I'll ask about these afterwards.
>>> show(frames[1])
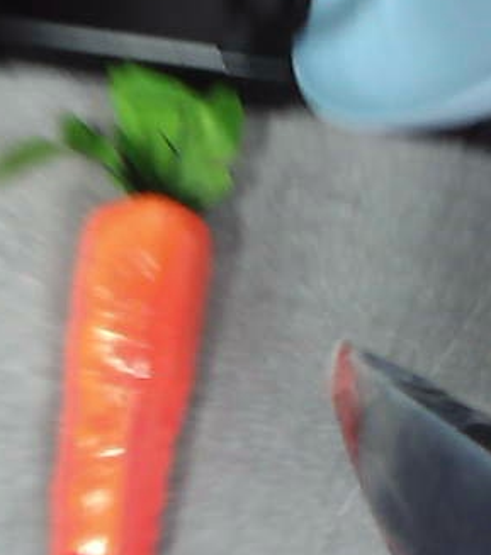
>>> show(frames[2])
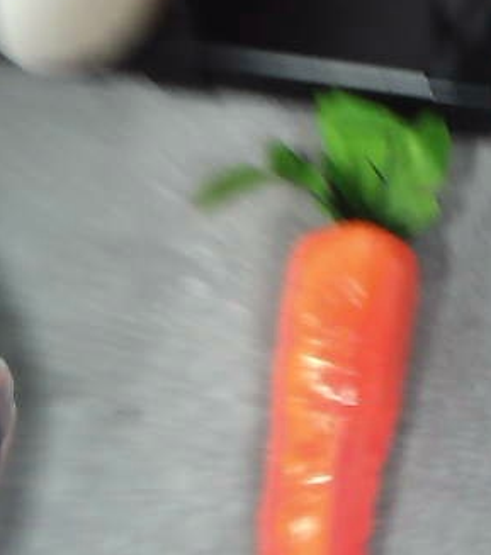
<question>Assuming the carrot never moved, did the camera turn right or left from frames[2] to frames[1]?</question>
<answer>right</answer>
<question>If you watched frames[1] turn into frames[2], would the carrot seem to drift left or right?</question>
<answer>right</answer>
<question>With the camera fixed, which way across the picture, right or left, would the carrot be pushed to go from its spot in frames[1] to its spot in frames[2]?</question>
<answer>right</answer>
